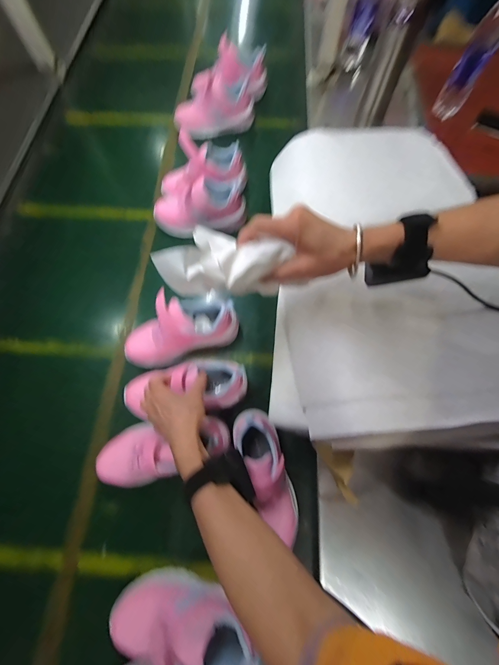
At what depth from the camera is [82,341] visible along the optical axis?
64.5 cm

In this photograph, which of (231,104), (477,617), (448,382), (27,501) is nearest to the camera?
(448,382)

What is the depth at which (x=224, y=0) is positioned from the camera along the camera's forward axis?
1.306 m

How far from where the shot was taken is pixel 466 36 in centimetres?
90.4

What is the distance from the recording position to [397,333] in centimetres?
37.9

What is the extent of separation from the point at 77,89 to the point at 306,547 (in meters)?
1.370

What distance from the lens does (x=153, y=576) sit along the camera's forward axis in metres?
0.413

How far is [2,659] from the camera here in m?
0.663

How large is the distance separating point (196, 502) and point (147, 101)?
1.285 m

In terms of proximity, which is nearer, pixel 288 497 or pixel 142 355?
pixel 288 497

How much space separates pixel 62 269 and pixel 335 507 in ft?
2.502

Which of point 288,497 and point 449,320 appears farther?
point 288,497

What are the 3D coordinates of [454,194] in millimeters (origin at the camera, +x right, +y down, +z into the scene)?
(375, -253, 509)

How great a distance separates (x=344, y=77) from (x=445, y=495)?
1.138 meters

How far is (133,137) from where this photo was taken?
1016mm

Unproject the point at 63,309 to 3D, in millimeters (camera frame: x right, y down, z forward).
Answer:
(-436, -54, 651)

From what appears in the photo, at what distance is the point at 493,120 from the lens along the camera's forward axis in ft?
2.415

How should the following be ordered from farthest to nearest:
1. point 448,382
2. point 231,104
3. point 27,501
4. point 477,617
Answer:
point 231,104 > point 27,501 > point 477,617 > point 448,382

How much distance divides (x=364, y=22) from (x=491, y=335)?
0.945m

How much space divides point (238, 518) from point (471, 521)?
1.185 feet

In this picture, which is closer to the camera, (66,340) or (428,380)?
(428,380)

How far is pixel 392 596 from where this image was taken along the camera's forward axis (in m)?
0.428

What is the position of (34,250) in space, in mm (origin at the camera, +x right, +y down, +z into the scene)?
(-495, -188, 639)
